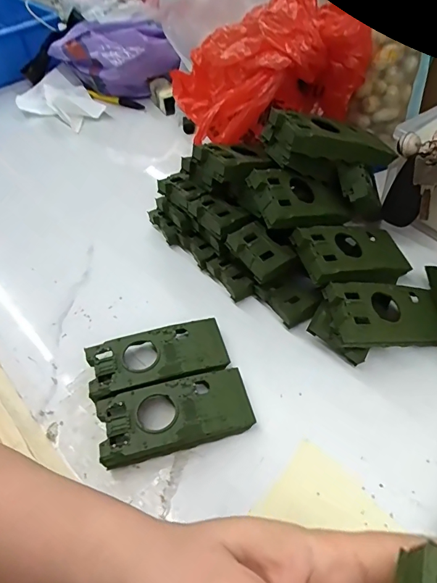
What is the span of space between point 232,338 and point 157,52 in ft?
1.49

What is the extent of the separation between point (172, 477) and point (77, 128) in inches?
19.57

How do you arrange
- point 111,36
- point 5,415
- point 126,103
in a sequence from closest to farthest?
point 5,415
point 111,36
point 126,103

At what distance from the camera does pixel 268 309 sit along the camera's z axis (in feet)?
1.18

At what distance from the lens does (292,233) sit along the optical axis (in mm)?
327

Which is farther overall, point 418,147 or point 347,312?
point 418,147

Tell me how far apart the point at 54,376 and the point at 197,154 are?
217 millimetres

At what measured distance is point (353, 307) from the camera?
0.29 meters

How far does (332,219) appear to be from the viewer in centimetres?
34.6

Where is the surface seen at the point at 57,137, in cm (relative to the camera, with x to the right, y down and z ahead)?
(-23.2, -22.1, 59.3)

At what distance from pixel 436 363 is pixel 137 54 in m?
0.52

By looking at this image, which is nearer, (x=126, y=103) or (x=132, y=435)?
(x=132, y=435)

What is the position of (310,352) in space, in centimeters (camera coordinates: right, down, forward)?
(7.3, 4.9, 32.6)

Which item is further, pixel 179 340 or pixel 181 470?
pixel 179 340

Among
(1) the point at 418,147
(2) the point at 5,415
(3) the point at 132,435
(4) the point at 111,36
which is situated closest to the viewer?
(3) the point at 132,435

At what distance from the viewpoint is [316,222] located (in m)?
0.33

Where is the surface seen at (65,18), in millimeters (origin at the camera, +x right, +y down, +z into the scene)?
(-235, -417, 632)

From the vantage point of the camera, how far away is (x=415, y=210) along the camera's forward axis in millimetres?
363

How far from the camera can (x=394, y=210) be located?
0.37m

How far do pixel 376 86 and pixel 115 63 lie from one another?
0.35m

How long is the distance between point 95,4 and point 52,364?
1.603 ft

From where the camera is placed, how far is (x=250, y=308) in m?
0.36

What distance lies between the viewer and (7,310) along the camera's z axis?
1.244ft
